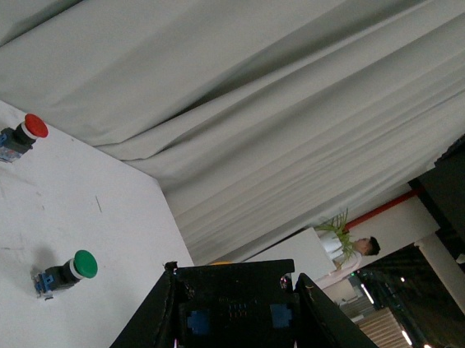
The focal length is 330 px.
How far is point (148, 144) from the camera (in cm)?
79.8
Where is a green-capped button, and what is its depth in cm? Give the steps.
Location: (85, 263)
Edges: (86, 251), (86, 276)
Span in the image = 276 - 251 = 25 px
Physical span ≈ 3.2 cm
Depth = focal length * physical span / span in the image = 330 * 3.2 / 25 = 42.2 cm
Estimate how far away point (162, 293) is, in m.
0.083
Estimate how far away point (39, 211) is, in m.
0.486
